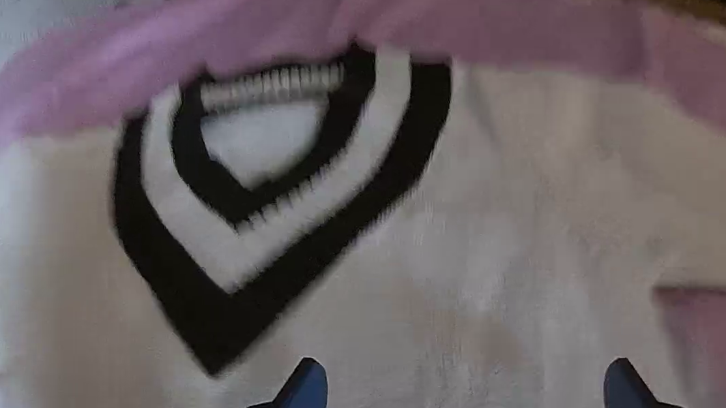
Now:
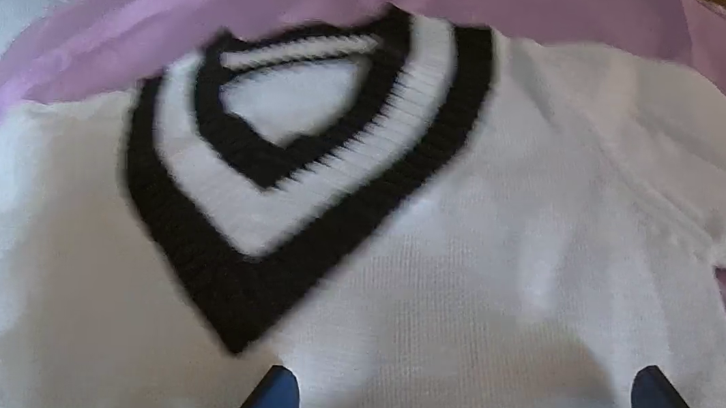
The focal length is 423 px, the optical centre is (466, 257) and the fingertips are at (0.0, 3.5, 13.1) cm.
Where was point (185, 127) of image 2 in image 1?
[166, 166]
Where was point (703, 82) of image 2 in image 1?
[657, 102]
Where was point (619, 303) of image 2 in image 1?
[557, 324]
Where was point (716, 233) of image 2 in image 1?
[659, 254]
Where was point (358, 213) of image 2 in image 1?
[319, 247]
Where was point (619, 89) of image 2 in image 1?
[570, 115]
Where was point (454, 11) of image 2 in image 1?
[418, 39]
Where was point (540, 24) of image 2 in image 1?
[501, 49]
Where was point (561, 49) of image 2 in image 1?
[516, 78]
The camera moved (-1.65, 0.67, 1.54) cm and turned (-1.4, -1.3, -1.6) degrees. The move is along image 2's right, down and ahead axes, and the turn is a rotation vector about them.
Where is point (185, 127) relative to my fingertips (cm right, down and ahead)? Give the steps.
Match in image 1: (166, 166)
Lens distortion: too large to triangulate
Depth by eye ≈ 17.6 cm
Right of the camera ≈ -14.5 cm
Down from the camera ≈ -6.8 cm
From the fingertips = (right, down, depth) - fingertips = (-14.5, -6.8, 17.6) - (0.0, 3.5, 13.1) = (-14.5, -10.3, 4.5) cm
Between the fingers? no
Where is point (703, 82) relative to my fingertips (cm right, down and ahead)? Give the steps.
Match in image 1: (657, 102)
Lens distortion: too large to triangulate
Depth by eye ≈ 22.2 cm
Right of the camera ≈ 15.2 cm
Down from the camera ≈ -11.2 cm
From the fingertips = (right, down, depth) - fingertips = (15.2, -11.2, 22.2) - (0.0, 3.5, 13.1) = (15.2, -14.7, 9.1) cm
Between the fingers? no
